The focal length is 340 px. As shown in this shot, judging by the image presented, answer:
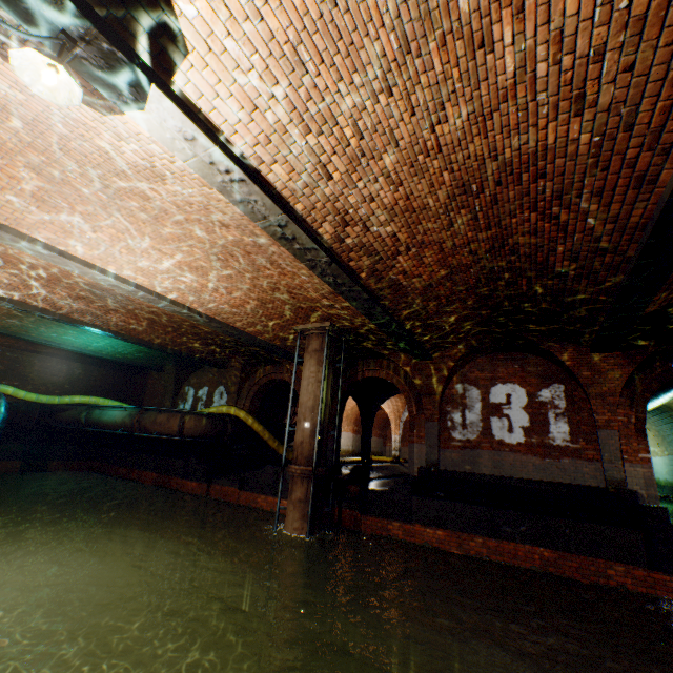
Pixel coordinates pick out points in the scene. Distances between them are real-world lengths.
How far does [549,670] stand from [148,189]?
487 inches

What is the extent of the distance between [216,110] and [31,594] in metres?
18.5

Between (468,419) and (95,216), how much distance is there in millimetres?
11695

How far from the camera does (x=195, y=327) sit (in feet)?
39.6

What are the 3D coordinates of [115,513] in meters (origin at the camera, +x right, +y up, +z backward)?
(-10.36, -8.29, -15.74)

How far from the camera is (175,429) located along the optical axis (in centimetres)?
1342

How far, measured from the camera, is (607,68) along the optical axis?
301 cm

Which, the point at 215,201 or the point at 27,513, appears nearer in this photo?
the point at 215,201

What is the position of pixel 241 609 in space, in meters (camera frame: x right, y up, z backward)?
(-3.15, -9.04, -11.15)

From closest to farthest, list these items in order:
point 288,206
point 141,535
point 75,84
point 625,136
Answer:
point 75,84, point 625,136, point 288,206, point 141,535

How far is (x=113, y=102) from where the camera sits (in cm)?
338

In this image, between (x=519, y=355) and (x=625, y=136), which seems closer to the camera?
(x=625, y=136)

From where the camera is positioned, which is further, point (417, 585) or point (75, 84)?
point (417, 585)

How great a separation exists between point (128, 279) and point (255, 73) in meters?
6.13

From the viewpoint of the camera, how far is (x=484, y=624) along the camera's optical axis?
26.5 feet

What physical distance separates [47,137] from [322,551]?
1184 cm

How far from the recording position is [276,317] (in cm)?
1020

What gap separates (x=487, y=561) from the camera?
8273mm

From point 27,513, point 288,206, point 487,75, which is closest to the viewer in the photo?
point 487,75

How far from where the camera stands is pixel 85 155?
469 centimetres

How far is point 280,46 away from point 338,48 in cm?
54

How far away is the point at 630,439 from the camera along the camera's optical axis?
943 centimetres

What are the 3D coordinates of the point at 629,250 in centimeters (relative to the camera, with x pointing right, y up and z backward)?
(454, 133, -522)
